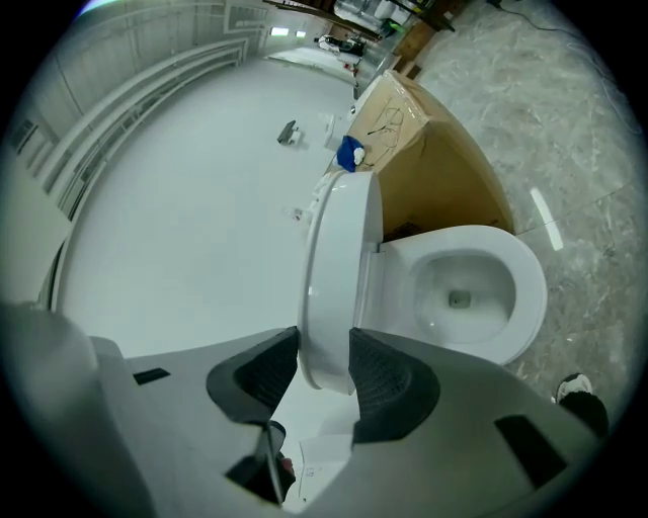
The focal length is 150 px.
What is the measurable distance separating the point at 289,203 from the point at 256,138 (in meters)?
0.68

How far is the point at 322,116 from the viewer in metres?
0.96

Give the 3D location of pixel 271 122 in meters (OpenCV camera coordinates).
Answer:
(-0.466, -1.186, 1.076)

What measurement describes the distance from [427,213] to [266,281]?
76.6 cm

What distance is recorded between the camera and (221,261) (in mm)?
718

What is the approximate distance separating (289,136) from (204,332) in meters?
1.44

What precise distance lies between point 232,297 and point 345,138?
88.3cm

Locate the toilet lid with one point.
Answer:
(337,264)

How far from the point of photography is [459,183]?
278mm

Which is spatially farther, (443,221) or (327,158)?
(327,158)

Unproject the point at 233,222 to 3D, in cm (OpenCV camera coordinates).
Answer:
(-51.5, -18.9, 78.8)

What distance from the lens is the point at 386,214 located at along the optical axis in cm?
45.0

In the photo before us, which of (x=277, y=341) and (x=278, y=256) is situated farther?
(x=278, y=256)

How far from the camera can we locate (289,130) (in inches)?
40.29

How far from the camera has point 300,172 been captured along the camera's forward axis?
40.35 inches

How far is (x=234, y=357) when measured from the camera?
52mm

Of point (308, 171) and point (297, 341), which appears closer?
point (297, 341)

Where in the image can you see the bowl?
[477,293]

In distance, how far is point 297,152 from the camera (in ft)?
3.51
